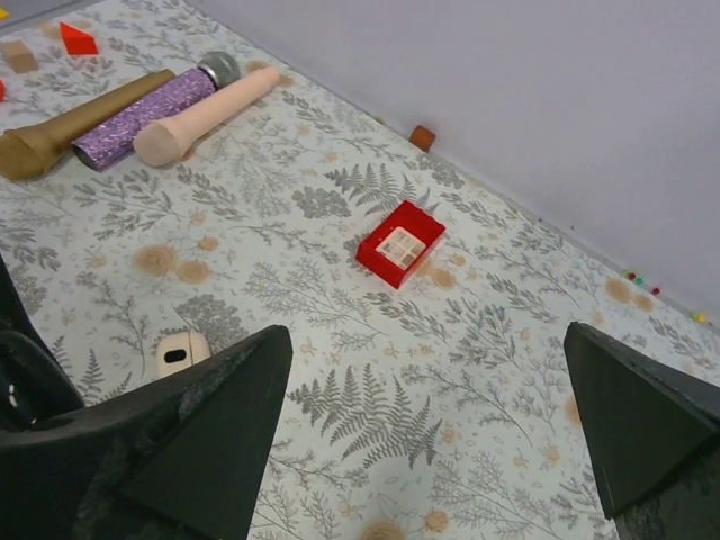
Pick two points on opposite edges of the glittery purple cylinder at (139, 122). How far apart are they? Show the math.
True span ≈ 18.8 cm
Endpoints: (81, 160), (210, 77)
Span in the image = √((210 − 81)² + (160 − 77)²) = 153 px
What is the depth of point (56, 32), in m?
0.643
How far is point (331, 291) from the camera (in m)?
0.551
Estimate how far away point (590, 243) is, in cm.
71.4
